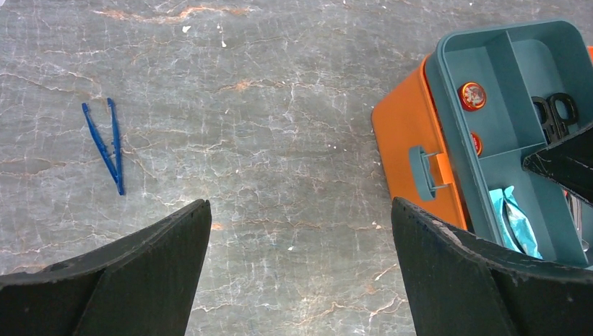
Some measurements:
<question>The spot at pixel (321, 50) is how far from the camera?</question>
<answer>Maybe 406 mm.</answer>
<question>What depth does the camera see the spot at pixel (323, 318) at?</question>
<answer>I'd say 348 mm.</answer>
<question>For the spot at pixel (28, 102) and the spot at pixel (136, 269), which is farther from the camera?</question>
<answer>The farther one is the spot at pixel (28, 102).</answer>
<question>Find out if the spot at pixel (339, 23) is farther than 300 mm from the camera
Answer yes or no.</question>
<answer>Yes</answer>
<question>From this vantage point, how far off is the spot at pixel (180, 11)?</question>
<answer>379 mm or so.</answer>
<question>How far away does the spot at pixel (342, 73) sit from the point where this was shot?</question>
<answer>That's 405 mm.</answer>
